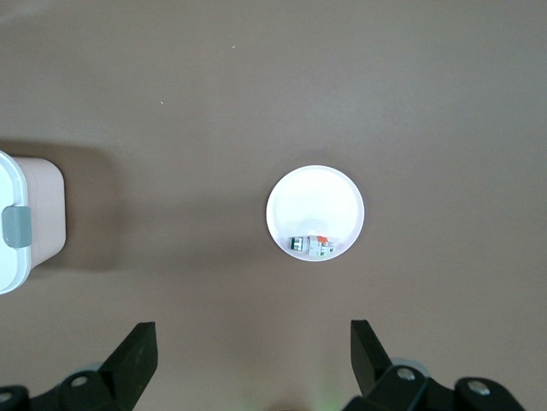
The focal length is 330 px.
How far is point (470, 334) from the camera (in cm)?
67.2
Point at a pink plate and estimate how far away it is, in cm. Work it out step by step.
Location: (315, 202)
Edge pixels: (266, 213), (364, 213)
Size in the image = 364 - 266 = 98 px
Real size ≈ 18.6 cm
Depth = focal length * real size / size in the image = 330 * 18.6 / 98 = 62.6 cm
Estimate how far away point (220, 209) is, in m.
0.648
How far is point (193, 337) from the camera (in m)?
0.697
